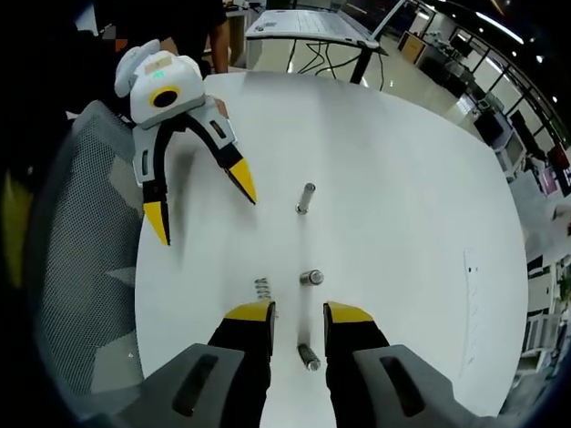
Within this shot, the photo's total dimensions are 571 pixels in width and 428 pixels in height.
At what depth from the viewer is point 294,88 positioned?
0.368 meters

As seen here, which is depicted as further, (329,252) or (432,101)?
(432,101)

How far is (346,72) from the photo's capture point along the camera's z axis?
1.766 metres

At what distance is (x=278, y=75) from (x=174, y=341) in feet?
1.841

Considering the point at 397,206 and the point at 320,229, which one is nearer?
the point at 320,229

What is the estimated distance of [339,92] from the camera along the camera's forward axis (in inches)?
14.99

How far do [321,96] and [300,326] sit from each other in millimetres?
431

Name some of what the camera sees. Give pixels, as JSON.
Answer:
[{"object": "mesh chair", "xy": [78, 252]}]

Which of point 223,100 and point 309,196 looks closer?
point 309,196

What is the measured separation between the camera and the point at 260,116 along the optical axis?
0.322 metres

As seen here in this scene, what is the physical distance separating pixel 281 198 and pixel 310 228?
0.055 m

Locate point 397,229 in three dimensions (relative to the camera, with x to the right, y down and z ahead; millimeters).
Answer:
(171, 24, 259)

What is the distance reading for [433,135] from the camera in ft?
1.229

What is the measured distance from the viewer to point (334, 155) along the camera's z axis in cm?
29.9

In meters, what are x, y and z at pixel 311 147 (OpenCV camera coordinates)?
(0.042, -0.108, 0.301)

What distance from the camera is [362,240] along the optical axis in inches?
9.78

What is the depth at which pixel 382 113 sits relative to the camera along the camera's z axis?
0.369 metres

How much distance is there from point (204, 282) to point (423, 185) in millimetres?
399
